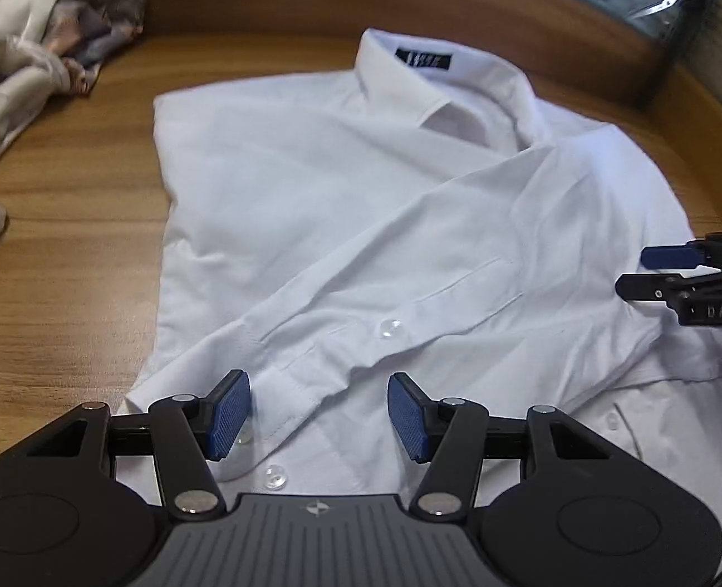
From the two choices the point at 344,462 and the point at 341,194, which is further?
the point at 341,194

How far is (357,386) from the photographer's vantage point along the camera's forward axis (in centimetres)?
17.0

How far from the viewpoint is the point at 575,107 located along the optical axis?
0.462 m

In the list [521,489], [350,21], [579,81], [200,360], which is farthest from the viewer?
[579,81]

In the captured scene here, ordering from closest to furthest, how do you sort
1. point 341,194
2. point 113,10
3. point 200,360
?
point 200,360 → point 341,194 → point 113,10

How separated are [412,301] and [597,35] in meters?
0.559

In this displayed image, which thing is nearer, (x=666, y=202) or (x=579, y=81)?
(x=666, y=202)

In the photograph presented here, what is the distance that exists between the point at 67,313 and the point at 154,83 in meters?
0.227

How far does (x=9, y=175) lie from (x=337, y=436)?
0.280 m

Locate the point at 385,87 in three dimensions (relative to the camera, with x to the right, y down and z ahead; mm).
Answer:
(20, -151, 281)

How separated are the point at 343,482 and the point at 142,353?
0.356ft

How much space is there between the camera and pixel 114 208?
215mm

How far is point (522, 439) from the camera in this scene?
9.0 centimetres

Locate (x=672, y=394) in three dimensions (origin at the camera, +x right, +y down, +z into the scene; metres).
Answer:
(0.228, 0.074, 0.234)

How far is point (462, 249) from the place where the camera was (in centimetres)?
21.7

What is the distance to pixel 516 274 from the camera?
220 millimetres

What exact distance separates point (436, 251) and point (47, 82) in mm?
324

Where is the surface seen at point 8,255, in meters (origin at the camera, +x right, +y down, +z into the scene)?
(-0.206, -0.021, 0.179)

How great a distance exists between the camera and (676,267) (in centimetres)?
25.3

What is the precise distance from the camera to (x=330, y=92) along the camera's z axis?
0.990 ft

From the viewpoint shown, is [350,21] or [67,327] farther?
[350,21]

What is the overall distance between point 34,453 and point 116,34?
16.01 inches

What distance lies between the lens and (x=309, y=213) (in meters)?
0.216
